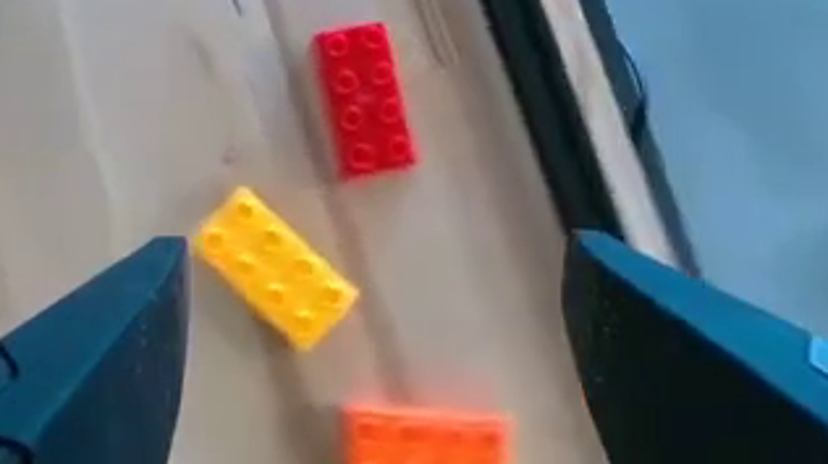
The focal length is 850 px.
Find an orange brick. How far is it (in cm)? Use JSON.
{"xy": [425, 452], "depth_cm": 33.3}
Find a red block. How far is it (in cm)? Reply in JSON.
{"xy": [355, 51], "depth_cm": 36.3}
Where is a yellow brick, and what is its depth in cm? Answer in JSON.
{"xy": [297, 292], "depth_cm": 34.1}
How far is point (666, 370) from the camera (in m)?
0.081
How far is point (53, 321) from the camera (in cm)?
7.9
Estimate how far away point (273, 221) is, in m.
0.345
